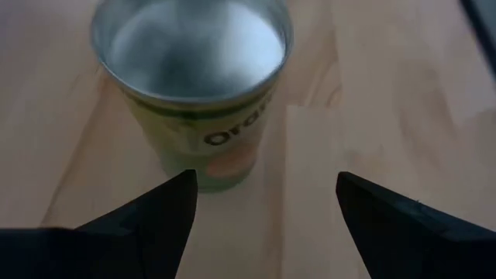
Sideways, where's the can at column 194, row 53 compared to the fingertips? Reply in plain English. About 0.028 meters to the left.
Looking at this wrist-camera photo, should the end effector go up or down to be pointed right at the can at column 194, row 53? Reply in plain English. Direction: up.
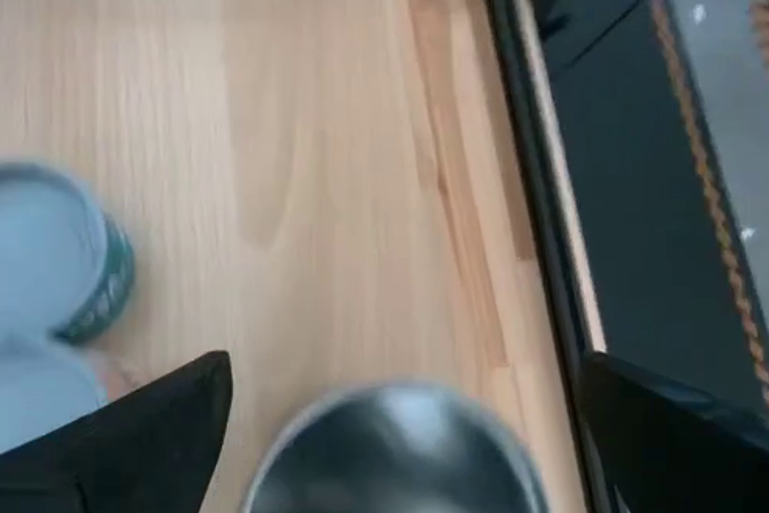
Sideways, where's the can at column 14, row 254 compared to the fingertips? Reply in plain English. About 0.134 meters to the left.
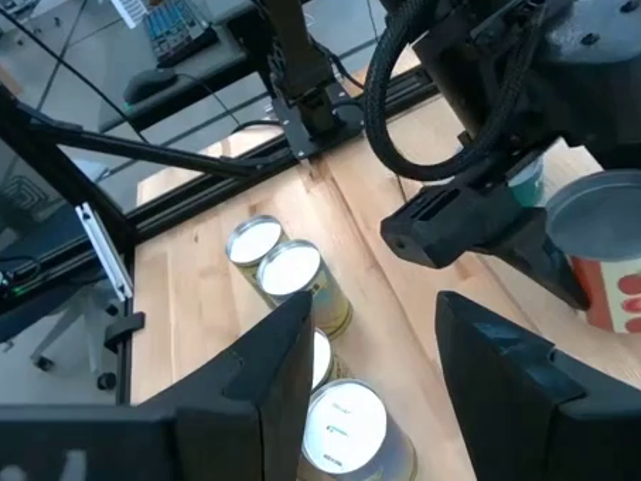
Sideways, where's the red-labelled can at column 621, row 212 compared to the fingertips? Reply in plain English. About 0.134 meters to the right.
